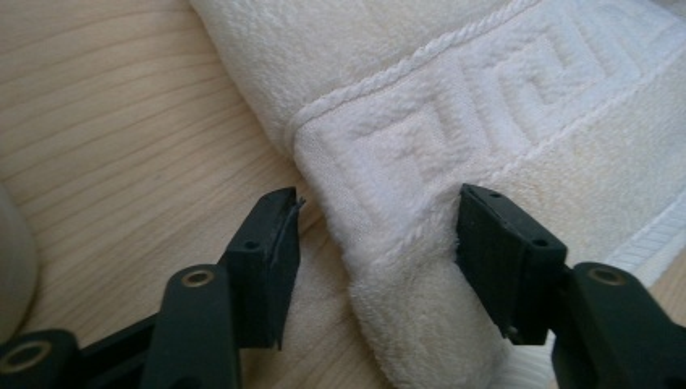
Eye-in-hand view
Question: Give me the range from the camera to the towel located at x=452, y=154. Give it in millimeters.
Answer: 101 mm.

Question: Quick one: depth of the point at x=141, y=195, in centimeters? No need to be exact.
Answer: 11 cm.

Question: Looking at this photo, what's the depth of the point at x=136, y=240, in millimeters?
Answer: 102 mm.

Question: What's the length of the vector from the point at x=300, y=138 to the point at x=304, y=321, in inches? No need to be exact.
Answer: 2 in.

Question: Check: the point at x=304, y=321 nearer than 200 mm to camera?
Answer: Yes.

